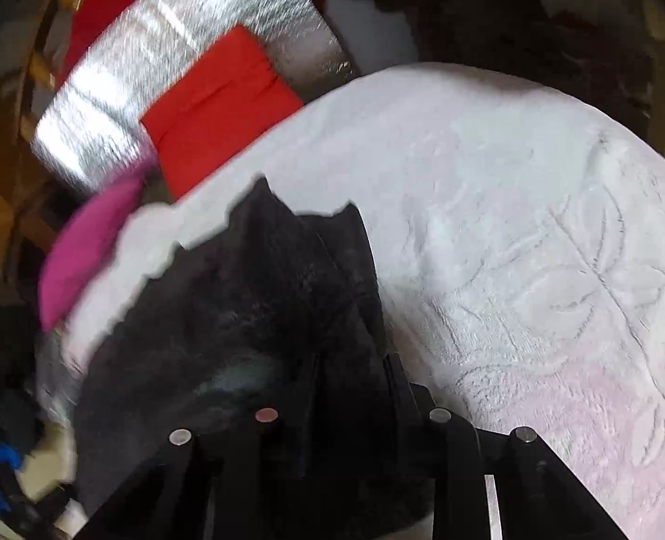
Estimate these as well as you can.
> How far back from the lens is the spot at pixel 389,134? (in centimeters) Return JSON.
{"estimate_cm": 29.0}
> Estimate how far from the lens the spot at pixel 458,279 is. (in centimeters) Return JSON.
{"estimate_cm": 16.2}
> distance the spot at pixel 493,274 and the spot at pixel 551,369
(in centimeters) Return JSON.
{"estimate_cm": 6.6}
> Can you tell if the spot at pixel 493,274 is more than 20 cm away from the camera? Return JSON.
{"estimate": false}
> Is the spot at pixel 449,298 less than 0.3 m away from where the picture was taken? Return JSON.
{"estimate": true}
